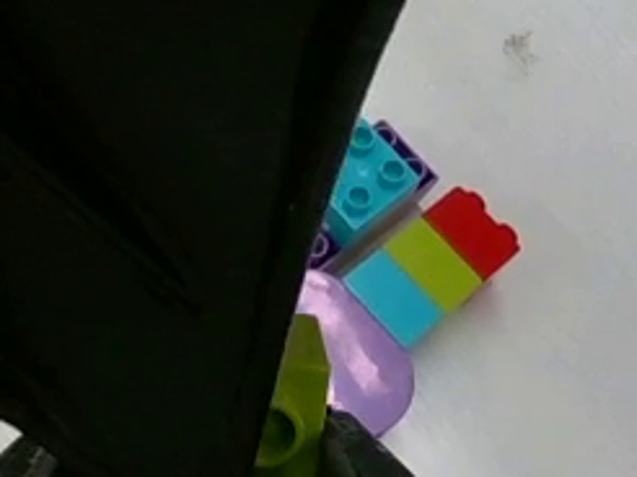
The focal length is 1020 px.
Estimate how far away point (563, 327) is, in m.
0.372
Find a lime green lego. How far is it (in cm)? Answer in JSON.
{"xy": [418, 247], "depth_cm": 34.7}
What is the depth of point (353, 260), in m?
0.362
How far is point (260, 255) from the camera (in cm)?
10.1
